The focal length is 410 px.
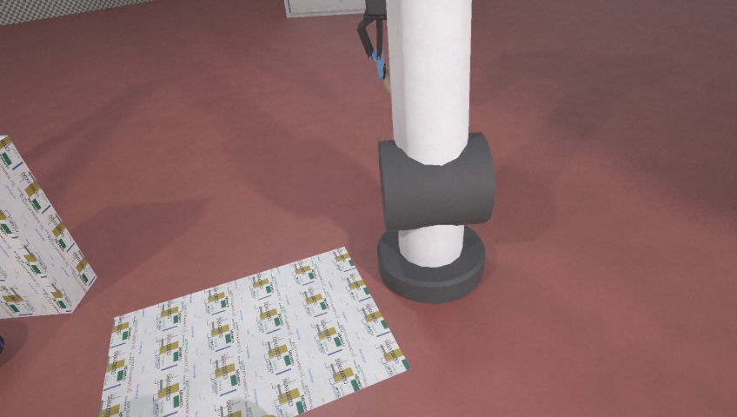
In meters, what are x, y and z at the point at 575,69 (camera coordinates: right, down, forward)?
(0.559, -0.376, 1.111)

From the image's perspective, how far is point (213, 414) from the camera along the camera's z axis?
392 mm

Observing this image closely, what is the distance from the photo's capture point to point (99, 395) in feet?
1.370

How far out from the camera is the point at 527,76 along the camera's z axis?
1.089 meters

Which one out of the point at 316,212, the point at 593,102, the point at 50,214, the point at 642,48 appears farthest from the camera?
the point at 642,48

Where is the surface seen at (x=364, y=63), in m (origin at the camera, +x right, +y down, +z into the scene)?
(-0.012, -0.453, 1.292)

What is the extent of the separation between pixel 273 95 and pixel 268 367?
847mm

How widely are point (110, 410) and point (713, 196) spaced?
82.0 cm

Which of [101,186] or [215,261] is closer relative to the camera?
[215,261]

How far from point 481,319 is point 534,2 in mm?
1895

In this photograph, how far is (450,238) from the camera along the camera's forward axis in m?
0.464

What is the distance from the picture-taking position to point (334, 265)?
54.9 centimetres

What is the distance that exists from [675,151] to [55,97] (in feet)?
5.198

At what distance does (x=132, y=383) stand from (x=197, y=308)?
10.3 centimetres

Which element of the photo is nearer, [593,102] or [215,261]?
[215,261]

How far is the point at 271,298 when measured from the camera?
20.04 inches

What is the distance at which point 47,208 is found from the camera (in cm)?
48.7

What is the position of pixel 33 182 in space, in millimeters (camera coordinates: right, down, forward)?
(-382, -29, 470)

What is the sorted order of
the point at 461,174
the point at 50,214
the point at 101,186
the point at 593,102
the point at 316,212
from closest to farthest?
the point at 461,174 < the point at 50,214 < the point at 316,212 < the point at 101,186 < the point at 593,102

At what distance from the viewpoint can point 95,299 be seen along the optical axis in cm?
53.0

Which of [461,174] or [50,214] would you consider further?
[50,214]

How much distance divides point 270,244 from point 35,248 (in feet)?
0.881

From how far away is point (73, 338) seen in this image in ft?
1.577
